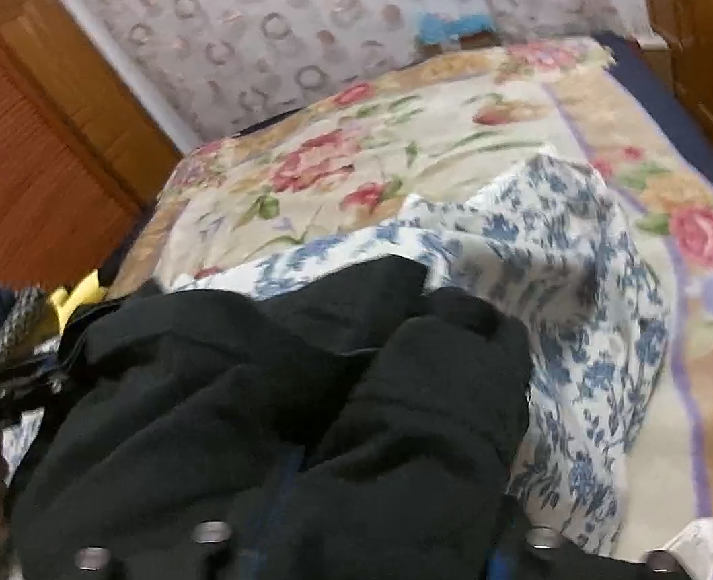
Query: So how far away from us is the spot at (146, 62) in this picture? No need to be exact. Tell me briefly.
Result: In camera coordinates, the spot at (146, 62) has a depth of 1.8m.
Query: How far from the camera would you say the spot at (640, 75) is? No need to be exact. Tell me briefly.
Result: Seen from the camera, the spot at (640, 75) lies at a depth of 0.7m.
Query: Please estimate how far the spot at (366, 311) lies from the spot at (146, 62). No need to be exact. Tell me briefly.
Result: The actual distance between the spot at (366, 311) and the spot at (146, 62) is close to 2.3m.
Query: How much more depth does the spot at (489, 50) have than the spot at (366, 311)? No need to be exact. Tell me briefly.
Result: The difference in camera distance, the spot at (489, 50) minus the spot at (366, 311), is 0.8m.
Query: Judging from the image, how far is the spot at (366, 16) from the spot at (311, 75)? No need to be exact. Tell me briefly.
Result: As the crow flies, the spot at (366, 16) to the spot at (311, 75) is 0.4m.
